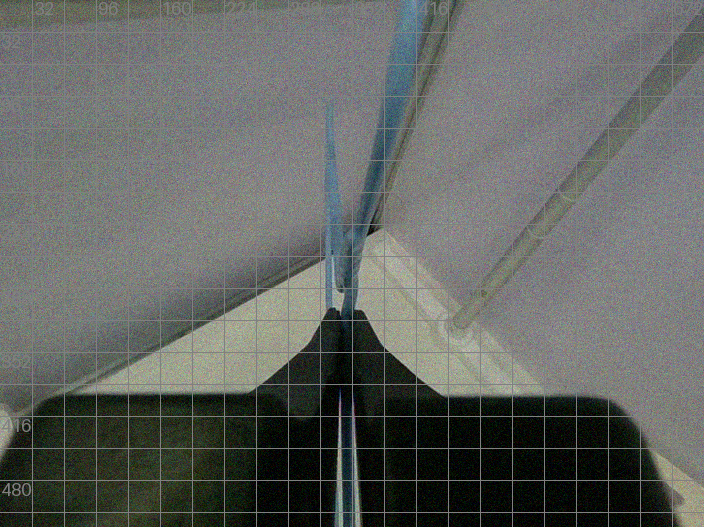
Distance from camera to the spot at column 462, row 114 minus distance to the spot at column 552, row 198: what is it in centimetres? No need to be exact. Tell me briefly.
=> The gap is 11 centimetres.
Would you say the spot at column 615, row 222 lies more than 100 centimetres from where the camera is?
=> no
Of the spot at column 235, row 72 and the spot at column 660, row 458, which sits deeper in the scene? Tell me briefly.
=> I think the spot at column 660, row 458.
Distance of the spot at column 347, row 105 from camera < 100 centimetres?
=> yes
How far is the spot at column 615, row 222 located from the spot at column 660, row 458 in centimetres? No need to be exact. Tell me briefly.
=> Around 29 centimetres.
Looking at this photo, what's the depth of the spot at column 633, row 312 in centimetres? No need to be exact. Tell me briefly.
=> That's 47 centimetres.
